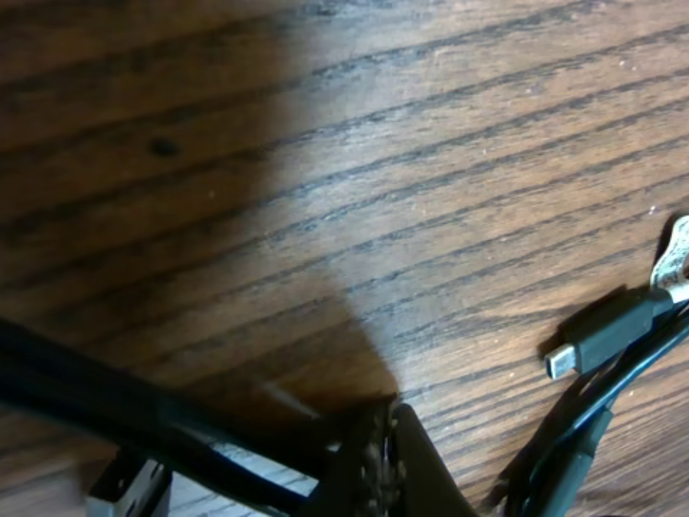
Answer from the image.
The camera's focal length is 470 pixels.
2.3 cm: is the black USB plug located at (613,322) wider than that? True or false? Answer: False.
